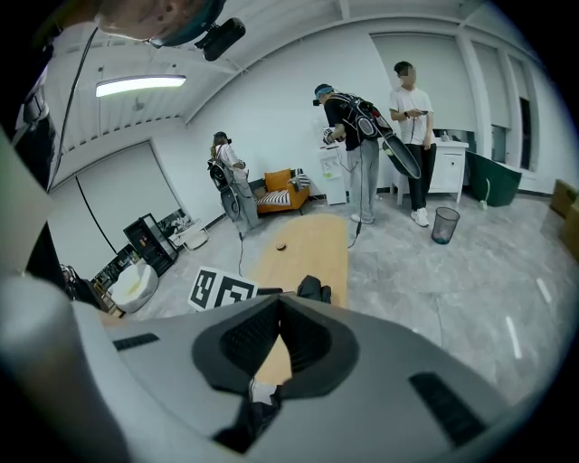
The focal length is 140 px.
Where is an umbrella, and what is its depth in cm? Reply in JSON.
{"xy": [315, 290], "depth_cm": 42.5}
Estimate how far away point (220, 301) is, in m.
0.153
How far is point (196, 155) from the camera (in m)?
2.675
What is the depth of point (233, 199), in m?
1.819
